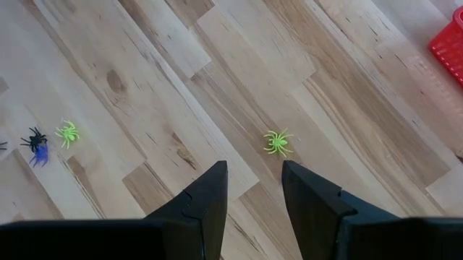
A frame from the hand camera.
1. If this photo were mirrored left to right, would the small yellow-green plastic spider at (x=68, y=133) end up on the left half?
no
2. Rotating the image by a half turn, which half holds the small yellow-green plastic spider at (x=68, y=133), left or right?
right
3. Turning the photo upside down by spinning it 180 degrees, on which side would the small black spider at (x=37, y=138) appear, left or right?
right
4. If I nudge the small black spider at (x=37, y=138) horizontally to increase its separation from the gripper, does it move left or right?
left
